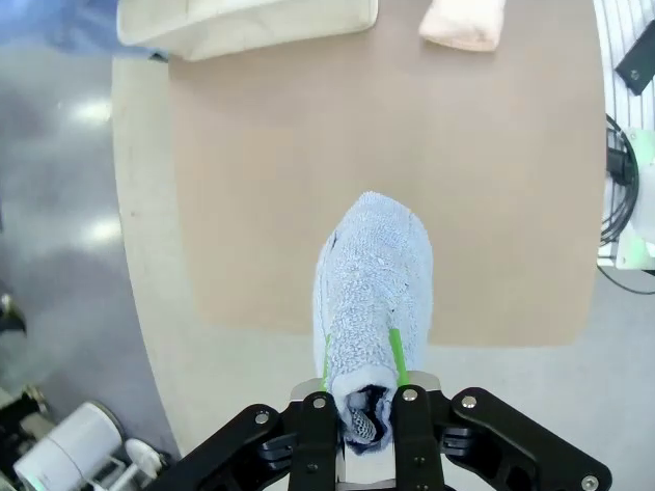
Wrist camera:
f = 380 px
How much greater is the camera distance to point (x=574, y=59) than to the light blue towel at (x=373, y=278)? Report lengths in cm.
18.8cm.
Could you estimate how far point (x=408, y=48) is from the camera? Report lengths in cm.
40.1cm.
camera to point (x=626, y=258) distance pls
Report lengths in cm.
49.7cm.
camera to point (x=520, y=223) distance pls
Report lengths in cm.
42.3cm.
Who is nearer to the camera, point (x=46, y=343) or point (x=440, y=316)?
Point (x=440, y=316).
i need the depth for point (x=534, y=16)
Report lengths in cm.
34.8cm.
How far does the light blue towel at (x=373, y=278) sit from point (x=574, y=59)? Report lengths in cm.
41.6cm.
